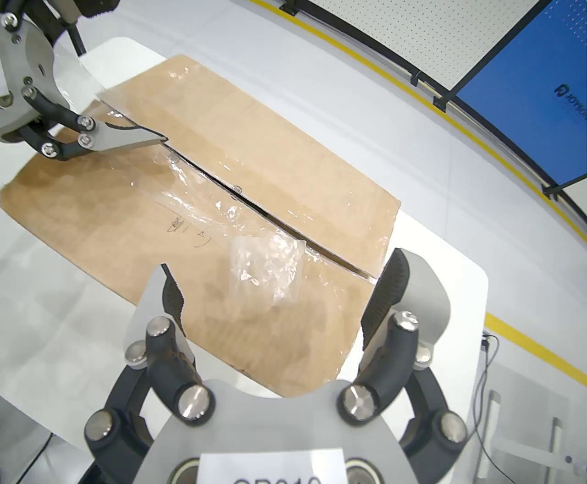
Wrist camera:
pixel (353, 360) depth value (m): 0.36
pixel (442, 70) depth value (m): 1.54
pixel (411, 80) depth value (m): 1.71
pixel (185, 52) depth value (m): 1.20
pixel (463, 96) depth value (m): 1.62
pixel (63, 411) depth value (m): 0.25
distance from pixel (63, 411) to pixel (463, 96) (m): 2.61
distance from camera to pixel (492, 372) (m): 1.16
